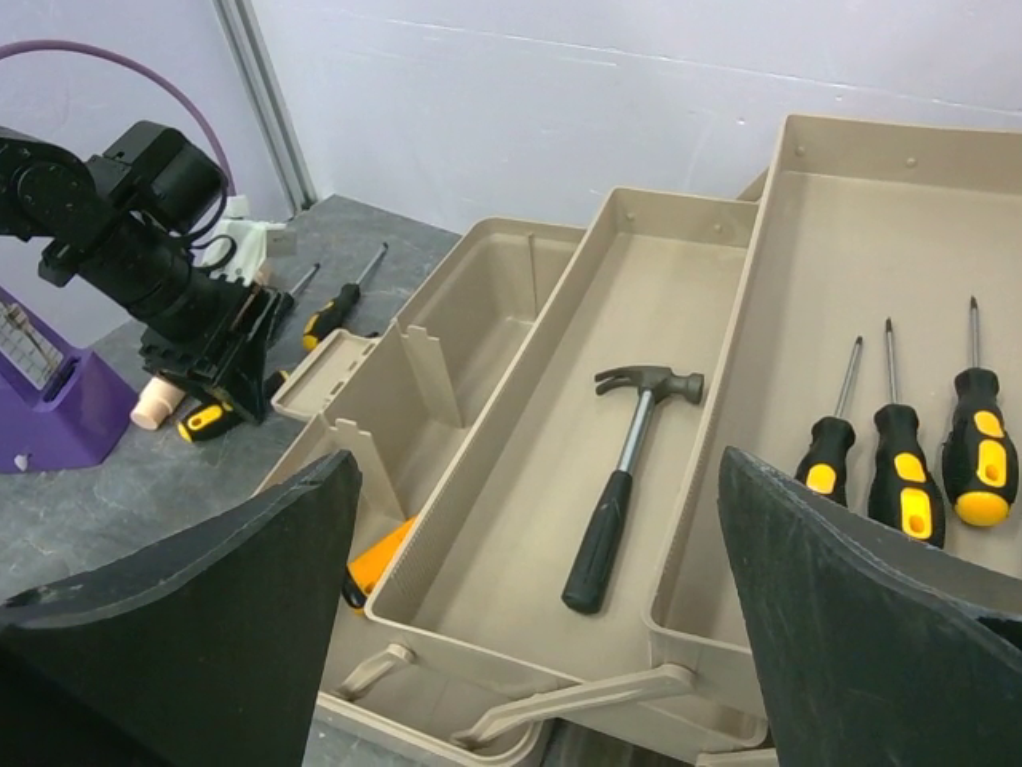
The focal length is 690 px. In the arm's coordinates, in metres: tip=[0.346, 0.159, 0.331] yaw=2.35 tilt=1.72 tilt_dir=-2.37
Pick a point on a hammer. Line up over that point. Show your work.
Hammer: at (628, 480)
Going straight down, the gripper lands: below the picture
Gap right in the picture: about 0.034 m
Gap up in the picture: about 0.140 m
Picture right, in the arm's axes = (cos(yaw), sin(yaw)) = (cos(2.35), sin(2.35)) = (-0.703, 0.711)
Picture up, in the arm's axes = (-sin(yaw), cos(yaw)) = (-0.711, -0.703)
Move = gap right * picture right + gap up * picture up = 0.034 * (-0.703, 0.711) + 0.140 * (-0.711, -0.703) = (-0.123, -0.074) m
Target = tip + move = (0.346, 0.159) + (-0.123, -0.074) = (0.223, 0.085) m
Distance to move = sqrt((-0.123)^2 + (-0.074)^2) = 0.144 m
Lined up before the move (within 0.02 m)? 0.144 >= 0.02, so no
